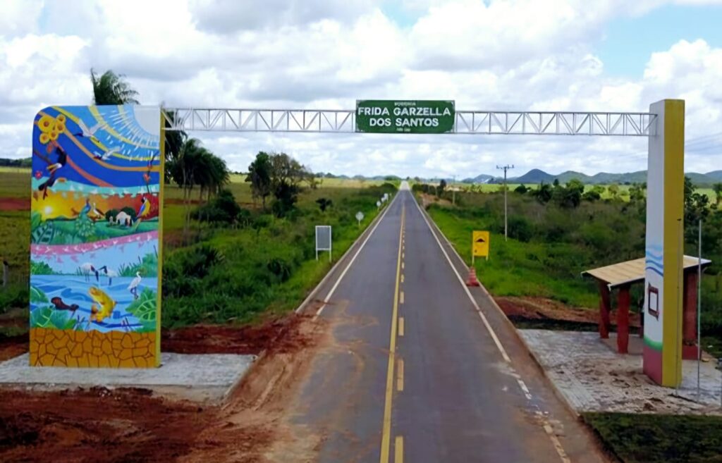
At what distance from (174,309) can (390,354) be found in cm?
835

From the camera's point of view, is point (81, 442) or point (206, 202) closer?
point (81, 442)

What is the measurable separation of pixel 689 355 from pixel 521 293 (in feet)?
35.1

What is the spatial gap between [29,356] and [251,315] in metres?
7.54

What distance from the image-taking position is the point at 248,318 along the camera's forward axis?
77.6 feet

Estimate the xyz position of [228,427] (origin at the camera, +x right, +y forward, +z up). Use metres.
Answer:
(-2.29, 13.27, -3.39)

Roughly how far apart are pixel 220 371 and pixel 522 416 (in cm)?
667

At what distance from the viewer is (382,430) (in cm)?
1305

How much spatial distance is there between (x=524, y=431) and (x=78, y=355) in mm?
10120

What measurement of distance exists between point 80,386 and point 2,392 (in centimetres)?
146

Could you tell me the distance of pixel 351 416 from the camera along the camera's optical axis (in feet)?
45.7

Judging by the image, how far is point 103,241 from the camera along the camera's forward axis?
56.5ft

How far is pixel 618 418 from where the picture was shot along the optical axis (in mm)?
13680

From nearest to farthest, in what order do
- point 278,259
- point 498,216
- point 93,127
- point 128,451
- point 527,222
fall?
point 128,451 < point 93,127 < point 278,259 < point 527,222 < point 498,216

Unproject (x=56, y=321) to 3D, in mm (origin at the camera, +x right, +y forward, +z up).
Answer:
(-6892, 17359, -2044)

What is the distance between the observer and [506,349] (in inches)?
787

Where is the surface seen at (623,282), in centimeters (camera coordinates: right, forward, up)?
(649, 1892, -127)

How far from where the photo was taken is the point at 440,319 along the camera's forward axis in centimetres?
2381

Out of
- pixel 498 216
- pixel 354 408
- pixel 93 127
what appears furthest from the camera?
pixel 498 216

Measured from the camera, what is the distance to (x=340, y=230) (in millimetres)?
57125

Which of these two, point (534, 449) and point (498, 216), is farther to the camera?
point (498, 216)

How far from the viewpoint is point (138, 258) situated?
56.6 feet
